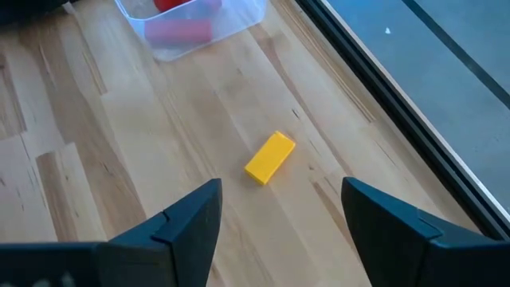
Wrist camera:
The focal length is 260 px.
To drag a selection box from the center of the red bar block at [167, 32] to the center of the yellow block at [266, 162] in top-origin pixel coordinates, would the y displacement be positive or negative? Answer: positive
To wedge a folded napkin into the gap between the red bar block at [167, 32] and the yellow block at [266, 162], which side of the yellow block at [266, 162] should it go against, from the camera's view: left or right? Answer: left
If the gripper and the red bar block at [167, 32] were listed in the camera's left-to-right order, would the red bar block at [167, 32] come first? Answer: yes
